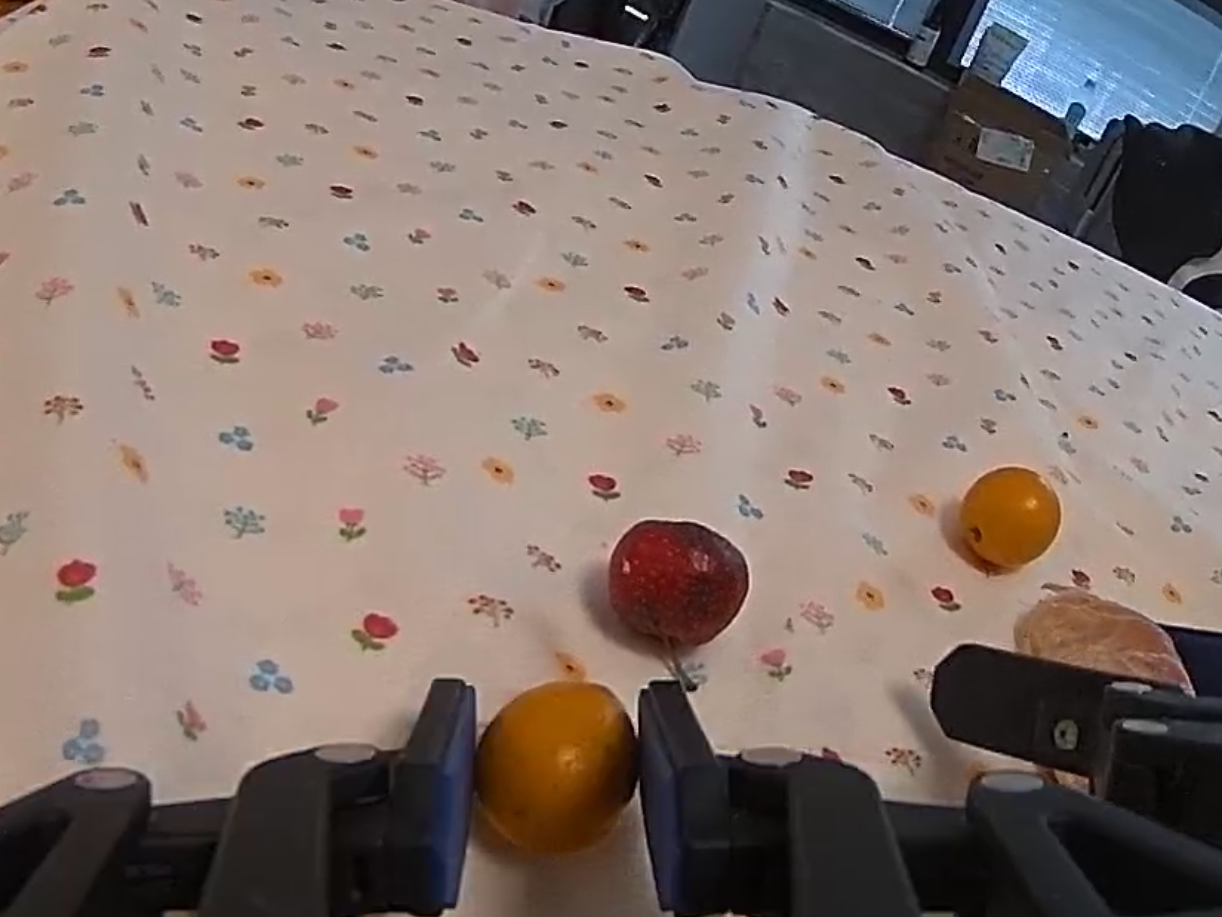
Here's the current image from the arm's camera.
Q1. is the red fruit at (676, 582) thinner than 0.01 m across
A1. no

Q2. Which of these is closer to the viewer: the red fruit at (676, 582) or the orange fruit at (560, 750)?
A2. The orange fruit is the nearer one.

